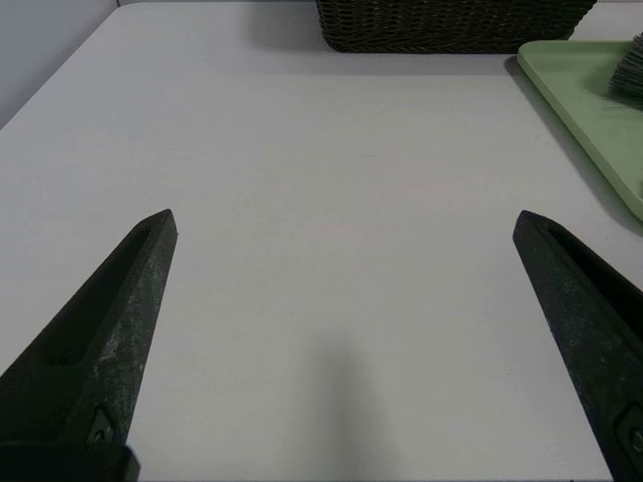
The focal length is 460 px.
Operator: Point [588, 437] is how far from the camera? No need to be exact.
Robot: It's 18 cm away.
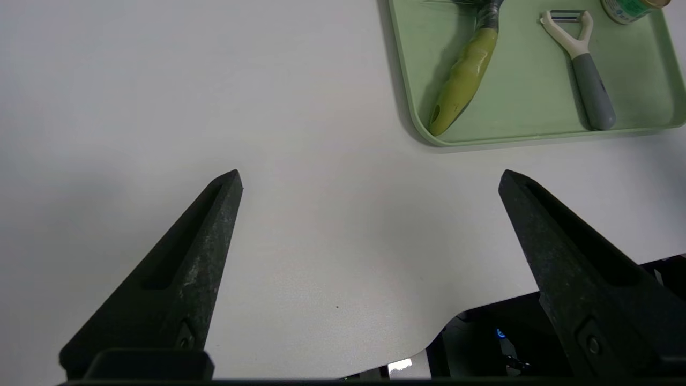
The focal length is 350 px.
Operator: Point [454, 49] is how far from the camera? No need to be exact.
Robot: It's 34 cm away.
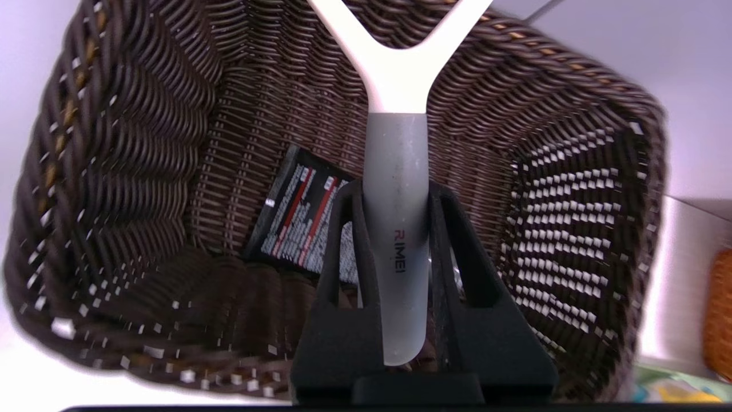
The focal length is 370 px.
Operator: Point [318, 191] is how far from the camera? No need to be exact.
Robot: It's 25 cm away.
